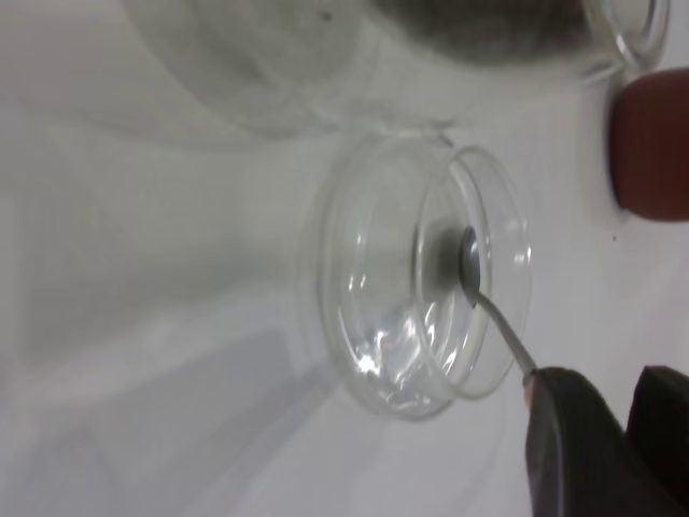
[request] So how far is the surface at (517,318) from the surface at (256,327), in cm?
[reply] Approximately 16.0 cm
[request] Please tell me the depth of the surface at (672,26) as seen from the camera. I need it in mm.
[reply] Approximately 573 mm
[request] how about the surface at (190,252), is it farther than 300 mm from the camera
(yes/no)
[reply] No
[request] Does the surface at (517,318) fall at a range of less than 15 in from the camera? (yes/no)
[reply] Yes
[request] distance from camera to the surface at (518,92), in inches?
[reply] Approximately 11.5 in
